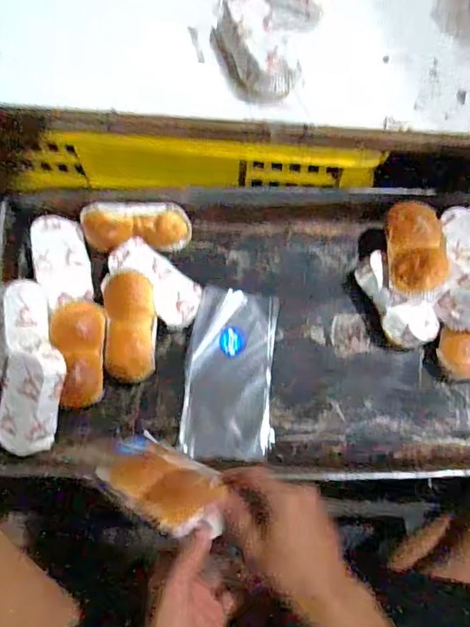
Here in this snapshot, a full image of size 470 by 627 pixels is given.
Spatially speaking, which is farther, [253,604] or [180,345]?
[180,345]

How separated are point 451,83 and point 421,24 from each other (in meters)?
0.114

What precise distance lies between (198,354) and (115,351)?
0.363ft

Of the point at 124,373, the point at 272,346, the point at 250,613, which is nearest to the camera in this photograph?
the point at 250,613

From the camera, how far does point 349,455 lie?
0.631m

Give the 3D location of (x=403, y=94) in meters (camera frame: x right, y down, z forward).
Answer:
(0.220, -0.285, 0.636)

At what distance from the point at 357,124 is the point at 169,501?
0.491 m

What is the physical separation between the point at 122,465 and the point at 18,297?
10.66 inches

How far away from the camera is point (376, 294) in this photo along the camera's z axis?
65.7 cm

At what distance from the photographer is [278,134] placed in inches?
24.17

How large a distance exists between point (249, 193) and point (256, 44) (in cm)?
18.9

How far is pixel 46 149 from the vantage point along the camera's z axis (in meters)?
0.648

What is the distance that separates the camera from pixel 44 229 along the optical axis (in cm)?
66.7

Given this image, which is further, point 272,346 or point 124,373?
point 272,346

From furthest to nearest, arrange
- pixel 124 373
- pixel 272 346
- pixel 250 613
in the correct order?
1. pixel 272 346
2. pixel 124 373
3. pixel 250 613

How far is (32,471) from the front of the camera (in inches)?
23.09

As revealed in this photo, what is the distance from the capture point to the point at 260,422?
25.39 inches

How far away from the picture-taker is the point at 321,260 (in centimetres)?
71.0

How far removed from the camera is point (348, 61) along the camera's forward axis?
659mm

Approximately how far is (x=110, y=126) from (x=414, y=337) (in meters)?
0.482

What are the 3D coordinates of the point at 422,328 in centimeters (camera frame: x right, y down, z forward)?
(25.1, 2.0, 65.3)

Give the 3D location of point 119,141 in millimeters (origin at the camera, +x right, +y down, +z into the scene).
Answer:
(-152, -226, 643)

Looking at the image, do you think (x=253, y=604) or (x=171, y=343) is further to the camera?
(x=171, y=343)
